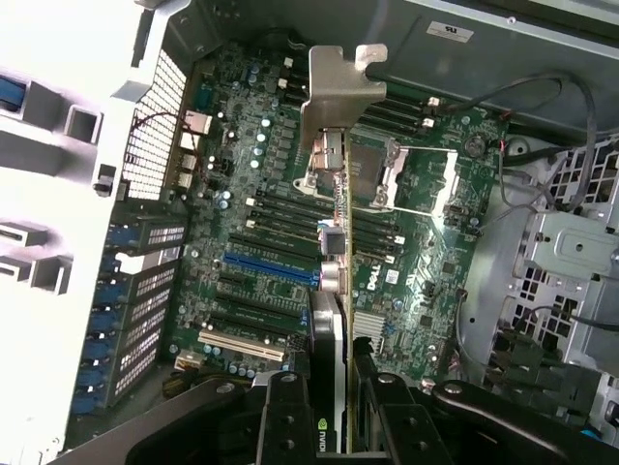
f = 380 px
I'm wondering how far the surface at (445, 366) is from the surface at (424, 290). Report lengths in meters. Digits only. 0.083
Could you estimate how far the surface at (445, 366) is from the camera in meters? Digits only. 0.391
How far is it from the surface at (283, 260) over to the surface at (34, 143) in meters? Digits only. 0.257
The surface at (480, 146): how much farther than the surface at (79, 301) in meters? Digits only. 0.143
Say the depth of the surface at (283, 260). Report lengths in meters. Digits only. 0.382
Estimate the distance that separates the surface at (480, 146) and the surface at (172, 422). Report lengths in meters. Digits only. 0.378
